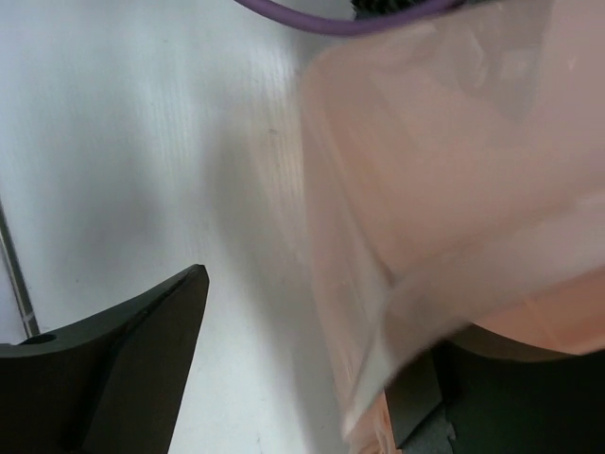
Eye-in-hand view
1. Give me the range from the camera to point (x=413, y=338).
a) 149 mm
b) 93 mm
b
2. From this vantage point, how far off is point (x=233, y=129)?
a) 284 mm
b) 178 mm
a
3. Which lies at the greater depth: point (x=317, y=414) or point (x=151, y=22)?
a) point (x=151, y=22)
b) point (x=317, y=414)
b
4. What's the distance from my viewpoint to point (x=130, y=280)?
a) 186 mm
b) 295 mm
b
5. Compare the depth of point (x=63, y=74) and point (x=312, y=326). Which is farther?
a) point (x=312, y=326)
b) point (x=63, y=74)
a
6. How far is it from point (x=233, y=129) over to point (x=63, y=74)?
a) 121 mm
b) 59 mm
a
